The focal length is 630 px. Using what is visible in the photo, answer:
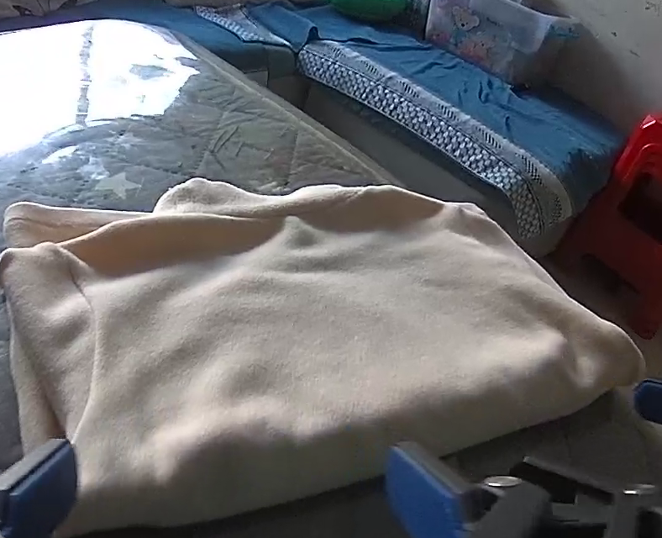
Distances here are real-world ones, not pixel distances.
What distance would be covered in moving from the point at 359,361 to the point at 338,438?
38 mm

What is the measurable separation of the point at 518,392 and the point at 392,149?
1331 millimetres

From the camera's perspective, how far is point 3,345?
8.54 inches

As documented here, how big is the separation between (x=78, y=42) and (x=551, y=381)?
467 millimetres

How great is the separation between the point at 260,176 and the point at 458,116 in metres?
1.159

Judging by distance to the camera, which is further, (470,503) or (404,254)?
(404,254)

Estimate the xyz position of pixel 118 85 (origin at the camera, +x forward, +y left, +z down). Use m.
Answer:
(0.435, 0.156, -0.140)

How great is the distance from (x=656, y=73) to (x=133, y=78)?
1704 millimetres

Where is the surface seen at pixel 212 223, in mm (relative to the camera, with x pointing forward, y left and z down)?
(274, 53, -21)

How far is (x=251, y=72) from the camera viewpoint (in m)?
1.561

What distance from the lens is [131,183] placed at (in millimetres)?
334

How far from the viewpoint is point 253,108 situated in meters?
0.453

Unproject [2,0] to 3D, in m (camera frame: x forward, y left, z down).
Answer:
(1.416, 0.865, -0.754)

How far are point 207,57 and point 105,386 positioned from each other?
408 mm

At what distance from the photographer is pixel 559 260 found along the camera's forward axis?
1700 millimetres

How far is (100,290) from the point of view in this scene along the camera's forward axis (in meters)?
0.226

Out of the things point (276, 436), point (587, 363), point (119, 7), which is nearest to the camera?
point (276, 436)

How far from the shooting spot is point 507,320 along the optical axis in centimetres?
27.7

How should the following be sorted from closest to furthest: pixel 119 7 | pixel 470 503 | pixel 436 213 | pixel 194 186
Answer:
pixel 470 503
pixel 194 186
pixel 436 213
pixel 119 7

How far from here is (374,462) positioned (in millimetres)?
206

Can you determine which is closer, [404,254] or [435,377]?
[435,377]

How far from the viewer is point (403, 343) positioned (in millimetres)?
246

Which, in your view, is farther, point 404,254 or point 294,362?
point 404,254
